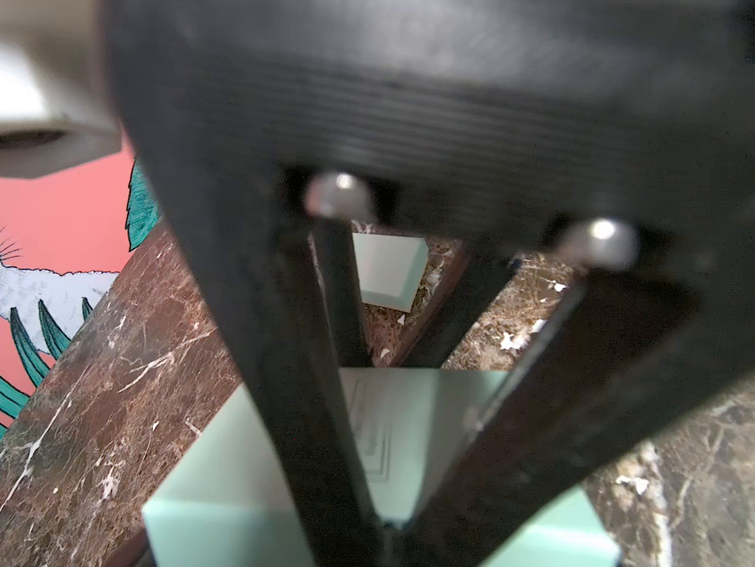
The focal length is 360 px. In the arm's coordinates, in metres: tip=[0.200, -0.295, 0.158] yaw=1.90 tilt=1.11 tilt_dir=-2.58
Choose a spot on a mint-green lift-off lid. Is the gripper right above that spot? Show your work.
Mint-green lift-off lid: pixel (223, 527)
Where the gripper would land: (356, 513)
Gap right in the picture ≈ -0.006 m
Gap up in the picture ≈ -0.005 m
Picture right, in the arm's axes = (cos(yaw), sin(yaw)) = (cos(1.90), sin(1.90)) = (-0.323, 0.946)
Picture up, in the arm's axes = (-sin(yaw), cos(yaw)) = (-0.946, -0.323)
Move = gap right × picture right + gap up × picture up = -0.006 × (-0.323, 0.946) + (-0.005) × (-0.946, -0.323) = (0.007, -0.004) m
Target = tip + move = (0.200, -0.295) + (0.007, -0.004) = (0.207, -0.299) m
Length of the move = √(0.007² + (-0.004)²) = 0.008 m
Lined up (within 0.02 m)? 0.008 < 0.02, so yes
